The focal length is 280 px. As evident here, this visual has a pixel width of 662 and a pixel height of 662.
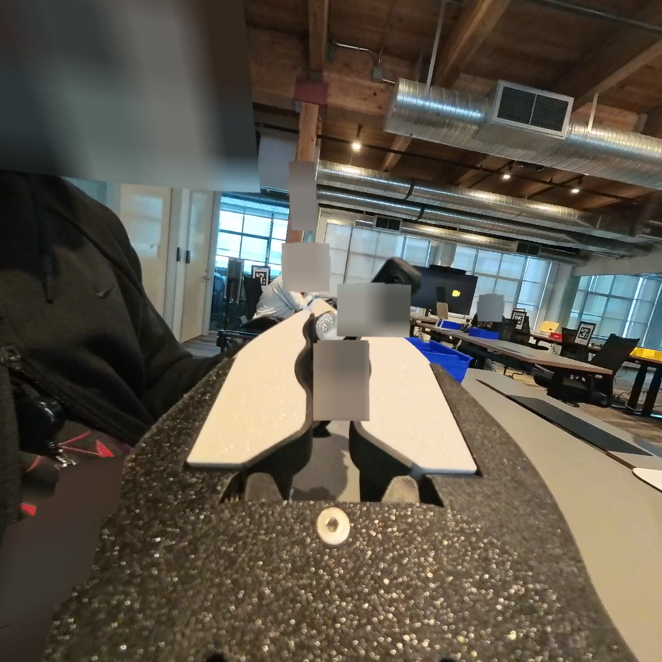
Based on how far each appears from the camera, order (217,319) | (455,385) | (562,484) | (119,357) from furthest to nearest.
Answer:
(217,319) → (562,484) → (119,357) → (455,385)

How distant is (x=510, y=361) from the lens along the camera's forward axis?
2560 mm

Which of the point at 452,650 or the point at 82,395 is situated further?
the point at 82,395

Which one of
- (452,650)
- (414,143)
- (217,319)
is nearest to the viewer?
(452,650)

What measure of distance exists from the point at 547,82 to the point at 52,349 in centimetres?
428.5

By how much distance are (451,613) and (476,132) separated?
3341 mm

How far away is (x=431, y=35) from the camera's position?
97.13 inches

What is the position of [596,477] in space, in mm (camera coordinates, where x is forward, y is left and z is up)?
(389, -372, -205)

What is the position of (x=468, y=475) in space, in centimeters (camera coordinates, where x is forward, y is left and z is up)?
(6.0, -3.0, -3.1)

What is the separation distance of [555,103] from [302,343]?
136.90 inches

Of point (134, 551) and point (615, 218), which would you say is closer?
point (134, 551)

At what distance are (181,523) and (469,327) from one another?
14.049 ft

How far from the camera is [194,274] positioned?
11.836 feet

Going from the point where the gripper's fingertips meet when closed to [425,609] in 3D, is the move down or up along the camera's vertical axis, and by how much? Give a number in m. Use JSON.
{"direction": "down", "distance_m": 0.051}

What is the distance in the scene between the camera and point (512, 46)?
2.462 m

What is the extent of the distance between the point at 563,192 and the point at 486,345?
3979 millimetres

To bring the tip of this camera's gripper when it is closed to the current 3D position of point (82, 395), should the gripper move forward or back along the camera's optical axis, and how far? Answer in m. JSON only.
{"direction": "forward", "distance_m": 0.075}

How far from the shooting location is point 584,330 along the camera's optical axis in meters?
3.586

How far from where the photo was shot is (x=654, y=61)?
241.5cm

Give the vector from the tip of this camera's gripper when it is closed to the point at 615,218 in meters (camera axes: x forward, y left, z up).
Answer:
(4.824, -5.085, 1.997)

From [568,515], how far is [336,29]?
372.5cm

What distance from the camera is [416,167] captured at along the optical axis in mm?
4645

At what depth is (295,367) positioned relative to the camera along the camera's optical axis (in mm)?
90

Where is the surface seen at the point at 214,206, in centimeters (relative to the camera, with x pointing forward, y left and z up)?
(394.8, 164.9, 177.2)

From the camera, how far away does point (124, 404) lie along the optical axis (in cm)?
26.6

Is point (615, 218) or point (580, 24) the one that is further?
point (615, 218)

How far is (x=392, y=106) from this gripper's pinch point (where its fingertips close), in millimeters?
3078
